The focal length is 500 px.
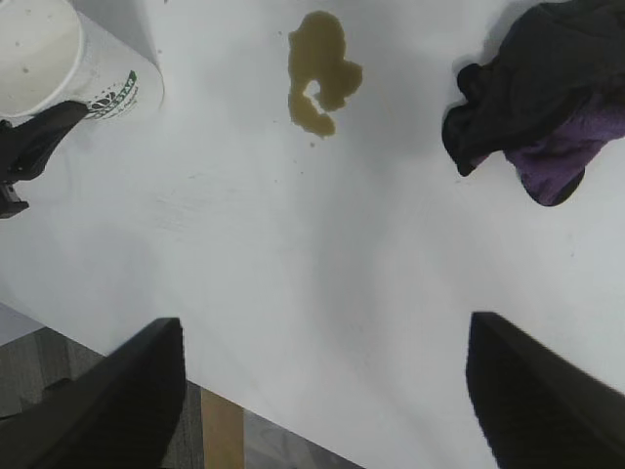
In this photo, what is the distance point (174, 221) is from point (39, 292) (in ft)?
0.833

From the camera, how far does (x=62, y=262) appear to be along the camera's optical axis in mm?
555

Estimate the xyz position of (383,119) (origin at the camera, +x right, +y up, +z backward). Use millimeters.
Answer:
(45, 69, -334)

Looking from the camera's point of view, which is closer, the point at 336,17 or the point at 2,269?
the point at 336,17

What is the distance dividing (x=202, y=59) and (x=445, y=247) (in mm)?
237

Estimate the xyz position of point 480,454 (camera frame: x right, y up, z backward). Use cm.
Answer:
(11.7, -16.4, -35.8)

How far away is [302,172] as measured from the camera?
0.376m

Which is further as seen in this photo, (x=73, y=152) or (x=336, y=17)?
(x=73, y=152)

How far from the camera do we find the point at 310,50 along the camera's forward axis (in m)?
0.349

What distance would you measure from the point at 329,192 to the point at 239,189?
83 millimetres

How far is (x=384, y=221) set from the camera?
1.155 feet

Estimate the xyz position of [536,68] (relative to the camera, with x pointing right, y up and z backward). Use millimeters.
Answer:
(108, 76, -247)

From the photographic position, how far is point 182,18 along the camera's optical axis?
0.398 meters

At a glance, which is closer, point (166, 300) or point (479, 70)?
point (479, 70)

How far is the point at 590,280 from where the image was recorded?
0.296m

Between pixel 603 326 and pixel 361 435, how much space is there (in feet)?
0.661

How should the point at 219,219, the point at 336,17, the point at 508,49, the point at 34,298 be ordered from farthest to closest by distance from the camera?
1. the point at 34,298
2. the point at 219,219
3. the point at 336,17
4. the point at 508,49

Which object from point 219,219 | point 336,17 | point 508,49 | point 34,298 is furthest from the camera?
point 34,298

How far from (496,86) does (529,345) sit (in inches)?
7.86

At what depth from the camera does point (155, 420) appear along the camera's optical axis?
0.103 meters

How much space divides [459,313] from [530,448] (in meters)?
0.256

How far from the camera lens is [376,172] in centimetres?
34.6

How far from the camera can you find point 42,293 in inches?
23.22
